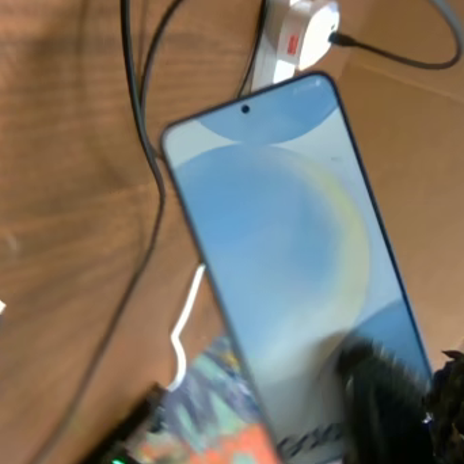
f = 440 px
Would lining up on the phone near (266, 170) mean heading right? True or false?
true
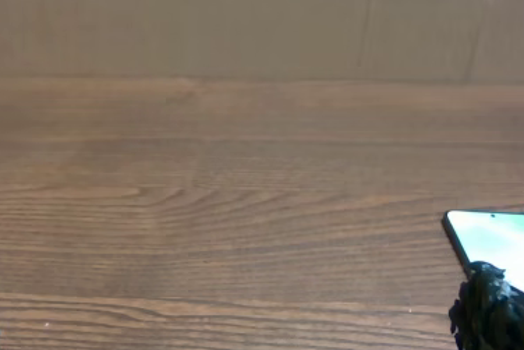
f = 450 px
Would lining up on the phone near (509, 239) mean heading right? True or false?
true
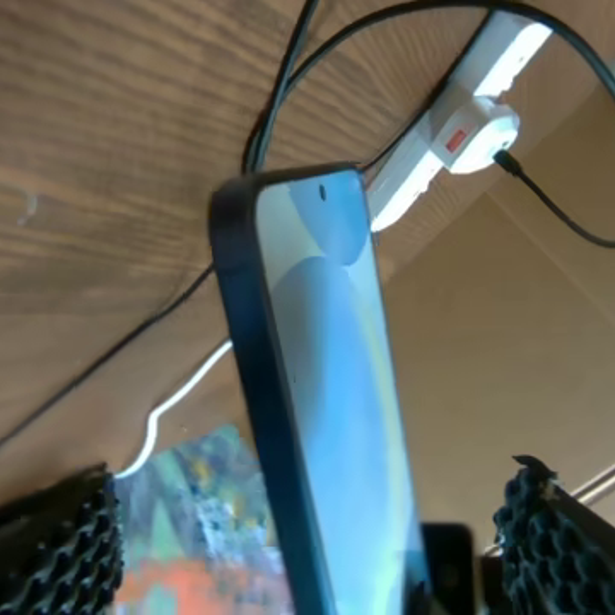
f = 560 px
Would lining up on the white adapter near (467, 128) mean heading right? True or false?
true
